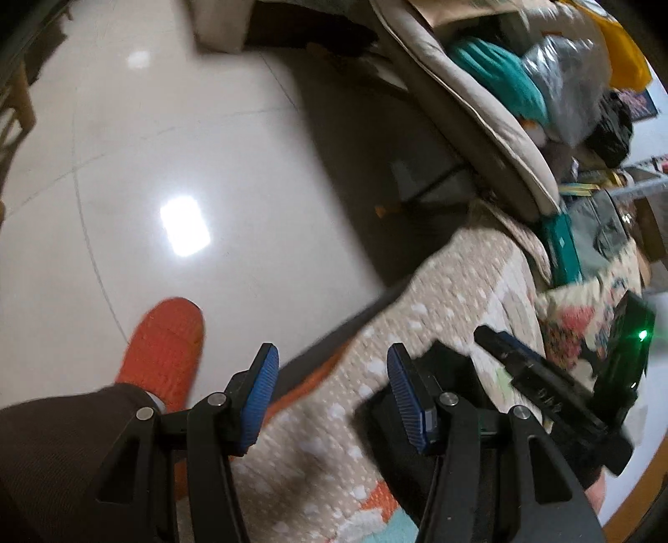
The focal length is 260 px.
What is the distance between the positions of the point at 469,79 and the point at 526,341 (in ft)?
1.58

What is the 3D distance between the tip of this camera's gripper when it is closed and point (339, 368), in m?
0.10

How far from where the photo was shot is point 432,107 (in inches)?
14.78

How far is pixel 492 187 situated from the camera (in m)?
0.39

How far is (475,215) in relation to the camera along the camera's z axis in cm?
45.3

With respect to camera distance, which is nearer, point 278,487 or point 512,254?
point 278,487

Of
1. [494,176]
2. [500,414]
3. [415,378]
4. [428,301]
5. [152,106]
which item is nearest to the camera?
[500,414]

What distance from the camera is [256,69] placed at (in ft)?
1.87

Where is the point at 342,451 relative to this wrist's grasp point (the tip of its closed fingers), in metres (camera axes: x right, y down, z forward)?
(0.008, 0.103, 0.045)

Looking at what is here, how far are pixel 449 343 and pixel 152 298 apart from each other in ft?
1.62

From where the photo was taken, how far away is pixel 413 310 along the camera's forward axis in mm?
278

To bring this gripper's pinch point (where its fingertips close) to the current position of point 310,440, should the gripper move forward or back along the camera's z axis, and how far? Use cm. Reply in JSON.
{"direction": "forward", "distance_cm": 4.9}

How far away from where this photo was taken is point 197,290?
449mm

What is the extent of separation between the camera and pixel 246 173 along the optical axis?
0.53 meters

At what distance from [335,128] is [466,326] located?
2.230ft

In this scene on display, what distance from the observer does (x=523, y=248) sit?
1.331 feet

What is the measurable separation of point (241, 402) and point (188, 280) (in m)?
0.45

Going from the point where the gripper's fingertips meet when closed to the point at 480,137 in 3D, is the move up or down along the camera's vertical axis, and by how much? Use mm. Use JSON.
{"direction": "up", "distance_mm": 283}

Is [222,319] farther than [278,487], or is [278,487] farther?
[222,319]

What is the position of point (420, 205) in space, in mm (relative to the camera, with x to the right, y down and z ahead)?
(236, -204, 647)

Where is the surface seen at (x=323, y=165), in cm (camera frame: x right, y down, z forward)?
(-2.5, -31.0, 63.7)

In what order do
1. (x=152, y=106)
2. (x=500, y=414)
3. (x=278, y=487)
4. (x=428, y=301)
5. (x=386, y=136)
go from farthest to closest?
(x=386, y=136)
(x=152, y=106)
(x=428, y=301)
(x=278, y=487)
(x=500, y=414)

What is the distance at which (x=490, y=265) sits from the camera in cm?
34.2

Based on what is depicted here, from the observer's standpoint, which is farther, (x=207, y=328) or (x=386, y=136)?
(x=386, y=136)

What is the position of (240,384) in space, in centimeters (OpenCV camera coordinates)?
(-3.4, 3.8, 8.5)

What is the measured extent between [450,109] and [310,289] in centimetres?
47.3

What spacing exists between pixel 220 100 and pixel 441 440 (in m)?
0.76
